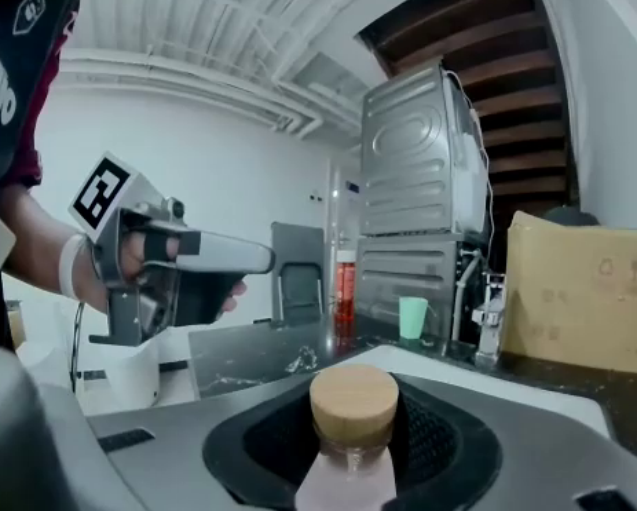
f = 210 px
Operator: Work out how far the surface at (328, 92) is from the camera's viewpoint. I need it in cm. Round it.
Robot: Close to 166 cm.
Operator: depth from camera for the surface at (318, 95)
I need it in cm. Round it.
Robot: Around 173 cm.
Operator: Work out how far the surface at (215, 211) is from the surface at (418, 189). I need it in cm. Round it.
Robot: About 179 cm, straight-line.
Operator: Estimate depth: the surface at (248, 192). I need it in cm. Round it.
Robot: Depth: 208 cm.
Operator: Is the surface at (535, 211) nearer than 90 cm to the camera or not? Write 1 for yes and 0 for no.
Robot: 0
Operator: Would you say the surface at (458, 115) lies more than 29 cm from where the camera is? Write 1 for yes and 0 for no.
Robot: 1
